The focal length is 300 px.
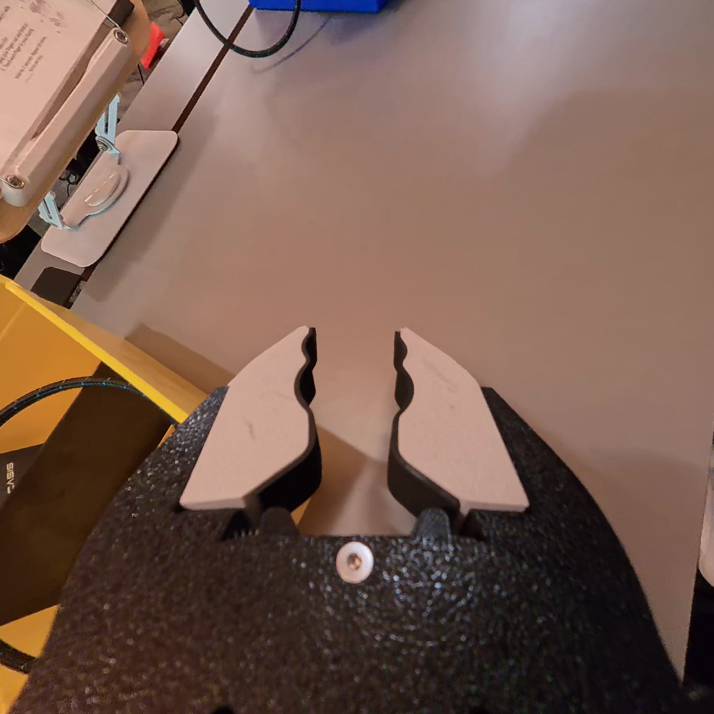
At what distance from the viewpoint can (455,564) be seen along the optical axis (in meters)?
0.049

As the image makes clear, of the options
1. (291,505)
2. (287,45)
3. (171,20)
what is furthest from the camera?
(171,20)

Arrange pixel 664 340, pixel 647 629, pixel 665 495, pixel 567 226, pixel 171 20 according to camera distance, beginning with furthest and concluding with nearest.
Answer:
1. pixel 171 20
2. pixel 567 226
3. pixel 664 340
4. pixel 665 495
5. pixel 647 629

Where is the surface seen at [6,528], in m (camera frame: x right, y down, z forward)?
(-0.214, 0.105, 0.183)

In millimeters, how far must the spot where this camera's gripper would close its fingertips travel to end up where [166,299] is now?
271

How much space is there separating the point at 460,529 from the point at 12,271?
2170 mm

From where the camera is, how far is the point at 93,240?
39.6 centimetres

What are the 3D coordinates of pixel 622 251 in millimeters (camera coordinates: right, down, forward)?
(168, -67, 189)

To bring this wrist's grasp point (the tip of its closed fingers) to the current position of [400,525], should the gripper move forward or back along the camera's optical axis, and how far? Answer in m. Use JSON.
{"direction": "forward", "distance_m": 0.037}

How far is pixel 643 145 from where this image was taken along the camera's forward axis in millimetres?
206

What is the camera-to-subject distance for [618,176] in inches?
8.07

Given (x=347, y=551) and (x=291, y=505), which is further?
(x=291, y=505)

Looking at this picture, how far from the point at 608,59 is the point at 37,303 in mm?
456

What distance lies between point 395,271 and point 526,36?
10.11 inches

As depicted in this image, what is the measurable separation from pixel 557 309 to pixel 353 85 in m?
0.331

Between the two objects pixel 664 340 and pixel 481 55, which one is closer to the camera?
pixel 664 340

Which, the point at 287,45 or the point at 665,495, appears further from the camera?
the point at 287,45

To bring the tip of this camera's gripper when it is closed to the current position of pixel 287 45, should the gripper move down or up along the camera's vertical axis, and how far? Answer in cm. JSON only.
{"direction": "up", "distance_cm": 40.9}

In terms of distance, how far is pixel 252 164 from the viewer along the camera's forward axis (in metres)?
0.344

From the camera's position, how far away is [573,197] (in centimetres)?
21.0

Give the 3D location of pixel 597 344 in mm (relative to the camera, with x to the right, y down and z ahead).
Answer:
(143, -8, 178)

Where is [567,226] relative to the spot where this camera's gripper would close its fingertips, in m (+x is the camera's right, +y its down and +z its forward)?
(0.145, -0.079, 0.063)

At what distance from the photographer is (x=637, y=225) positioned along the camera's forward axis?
0.191 meters

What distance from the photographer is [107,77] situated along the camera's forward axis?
30.8 centimetres

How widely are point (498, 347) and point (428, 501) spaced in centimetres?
15.3

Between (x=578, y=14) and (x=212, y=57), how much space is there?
19.49 inches

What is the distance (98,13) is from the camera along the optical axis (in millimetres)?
305
